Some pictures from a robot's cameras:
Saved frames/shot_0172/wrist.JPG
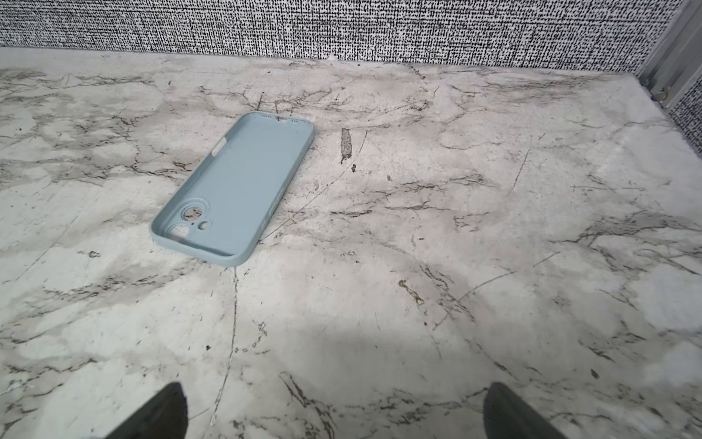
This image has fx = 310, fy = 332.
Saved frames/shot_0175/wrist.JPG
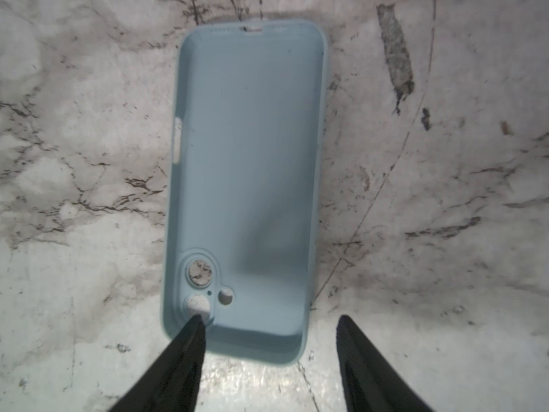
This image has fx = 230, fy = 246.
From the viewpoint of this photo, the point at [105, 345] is 0.140 meters away.
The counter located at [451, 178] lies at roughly 0.101 meters from the camera.
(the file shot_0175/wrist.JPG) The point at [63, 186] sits 0.140 meters from the camera.
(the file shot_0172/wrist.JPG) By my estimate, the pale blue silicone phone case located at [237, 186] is 0.242 meters from the camera.
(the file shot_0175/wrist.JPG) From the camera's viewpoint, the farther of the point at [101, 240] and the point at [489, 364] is the point at [101, 240].
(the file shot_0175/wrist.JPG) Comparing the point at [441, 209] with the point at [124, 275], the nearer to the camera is the point at [441, 209].
